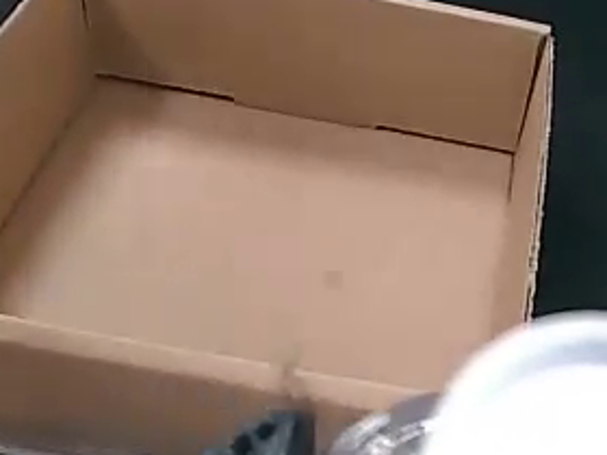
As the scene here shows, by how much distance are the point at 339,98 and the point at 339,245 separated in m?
0.06

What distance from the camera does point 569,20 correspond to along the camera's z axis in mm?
373

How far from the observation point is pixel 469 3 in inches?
14.96

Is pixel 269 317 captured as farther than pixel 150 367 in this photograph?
Yes

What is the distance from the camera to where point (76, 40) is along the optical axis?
328mm

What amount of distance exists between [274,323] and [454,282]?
54mm

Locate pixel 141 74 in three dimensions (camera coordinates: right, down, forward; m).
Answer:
(-0.054, -0.051, 0.343)

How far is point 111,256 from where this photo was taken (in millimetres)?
295

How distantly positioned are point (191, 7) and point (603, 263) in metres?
0.15

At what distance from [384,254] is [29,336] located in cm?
11.2

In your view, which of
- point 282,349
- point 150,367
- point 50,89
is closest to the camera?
point 150,367

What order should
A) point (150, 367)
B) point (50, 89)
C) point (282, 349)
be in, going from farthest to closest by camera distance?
point (50, 89), point (282, 349), point (150, 367)

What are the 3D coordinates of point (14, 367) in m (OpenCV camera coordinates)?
(-0.062, 0.031, 0.224)

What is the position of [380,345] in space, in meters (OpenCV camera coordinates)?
(0.021, 0.033, 0.271)

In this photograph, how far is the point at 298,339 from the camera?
0.27m

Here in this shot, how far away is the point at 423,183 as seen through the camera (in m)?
0.31

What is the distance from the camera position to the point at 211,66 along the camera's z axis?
0.33 meters

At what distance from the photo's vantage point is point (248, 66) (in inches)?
12.86

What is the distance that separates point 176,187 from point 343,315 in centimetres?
7.1

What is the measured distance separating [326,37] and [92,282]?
0.335 feet

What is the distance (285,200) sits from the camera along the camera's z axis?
308 millimetres

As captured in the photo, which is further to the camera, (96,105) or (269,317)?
(96,105)

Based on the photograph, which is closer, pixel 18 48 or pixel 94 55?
pixel 18 48
